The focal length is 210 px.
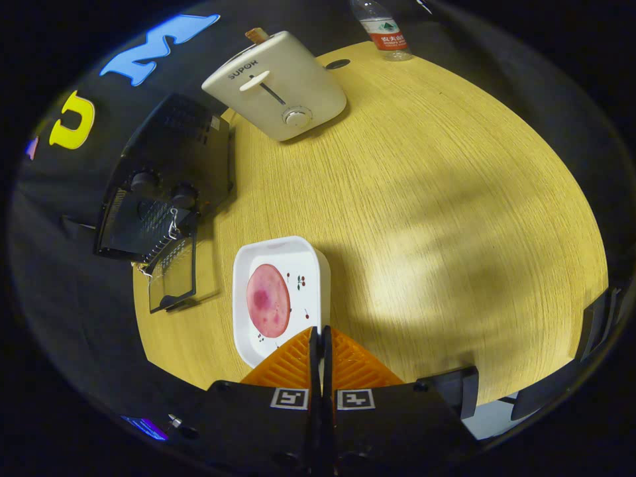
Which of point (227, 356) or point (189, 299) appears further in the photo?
point (189, 299)

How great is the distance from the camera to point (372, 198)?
0.649ft

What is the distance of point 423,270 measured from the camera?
152 mm

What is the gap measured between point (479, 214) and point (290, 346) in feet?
0.60

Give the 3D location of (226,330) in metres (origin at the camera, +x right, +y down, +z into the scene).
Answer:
(-0.127, 0.142, 0.247)

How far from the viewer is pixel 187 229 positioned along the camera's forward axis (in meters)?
0.31

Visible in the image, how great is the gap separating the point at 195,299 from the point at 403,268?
32.8cm

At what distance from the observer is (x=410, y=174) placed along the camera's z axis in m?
0.18

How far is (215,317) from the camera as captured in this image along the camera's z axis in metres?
0.27

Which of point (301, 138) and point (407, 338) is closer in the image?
point (407, 338)

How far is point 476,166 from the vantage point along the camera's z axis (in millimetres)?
150

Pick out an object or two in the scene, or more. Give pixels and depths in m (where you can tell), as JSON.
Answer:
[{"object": "water bottle", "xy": [383, 30]}, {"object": "round wooden table", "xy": [441, 218], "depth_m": 0.157}, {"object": "white square plate", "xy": [312, 265]}, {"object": "cream pop-up toaster", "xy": [275, 86], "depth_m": 0.181}, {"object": "black toaster oven", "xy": [166, 179], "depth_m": 0.224}]

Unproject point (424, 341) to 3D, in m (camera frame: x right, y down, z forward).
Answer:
(0.082, 0.091, 0.131)

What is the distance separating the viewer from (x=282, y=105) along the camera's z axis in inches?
8.29

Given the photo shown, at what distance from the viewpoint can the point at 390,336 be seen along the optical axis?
0.481 ft

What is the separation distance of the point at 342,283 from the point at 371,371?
10.5 centimetres

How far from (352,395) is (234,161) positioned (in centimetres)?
43.6

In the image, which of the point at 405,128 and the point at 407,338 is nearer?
the point at 407,338
